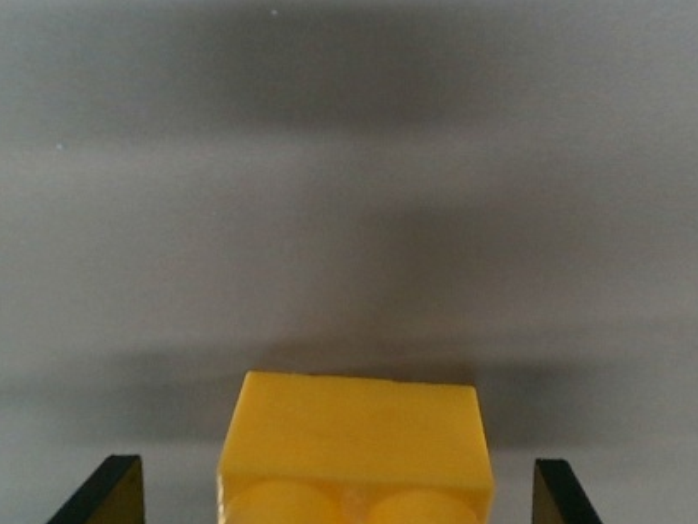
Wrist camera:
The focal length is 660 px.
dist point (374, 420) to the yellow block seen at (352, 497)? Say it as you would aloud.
Twenty-two millimetres
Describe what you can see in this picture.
A yellow block with rounded studs sits between the two dark tips of my gripper, against a plain grey surface with soft shadows.
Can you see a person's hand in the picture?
No, there is no person's hand in view.
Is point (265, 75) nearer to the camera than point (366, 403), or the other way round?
Point (265, 75)
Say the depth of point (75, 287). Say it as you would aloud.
One hundred seventy-two millimetres
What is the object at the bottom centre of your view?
It is a yellow toy building block.
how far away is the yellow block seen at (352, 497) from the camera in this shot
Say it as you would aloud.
One hundred forty-nine millimetres
